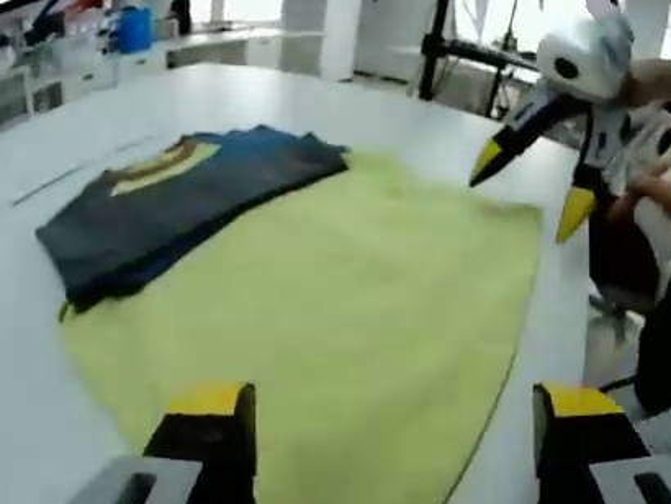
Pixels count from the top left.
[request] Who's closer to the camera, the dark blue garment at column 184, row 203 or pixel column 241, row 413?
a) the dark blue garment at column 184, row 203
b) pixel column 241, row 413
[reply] b)
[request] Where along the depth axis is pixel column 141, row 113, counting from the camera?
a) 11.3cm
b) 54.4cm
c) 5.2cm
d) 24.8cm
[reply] b)
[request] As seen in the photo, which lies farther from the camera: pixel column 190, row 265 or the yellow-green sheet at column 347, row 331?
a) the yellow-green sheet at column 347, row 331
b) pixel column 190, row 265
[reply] b)
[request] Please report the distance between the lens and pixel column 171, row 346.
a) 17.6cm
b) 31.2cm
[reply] a)
